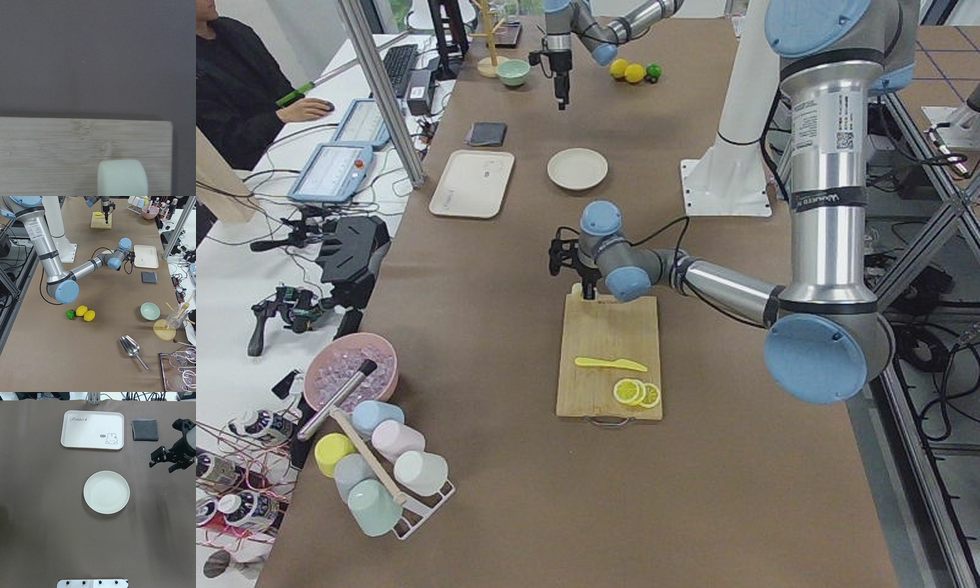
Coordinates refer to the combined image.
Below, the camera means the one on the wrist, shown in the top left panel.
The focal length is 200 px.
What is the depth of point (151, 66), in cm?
21.4
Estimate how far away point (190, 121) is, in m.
0.214
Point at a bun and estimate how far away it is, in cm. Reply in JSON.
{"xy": [122, 183], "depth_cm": 13.6}
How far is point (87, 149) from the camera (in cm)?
18.3
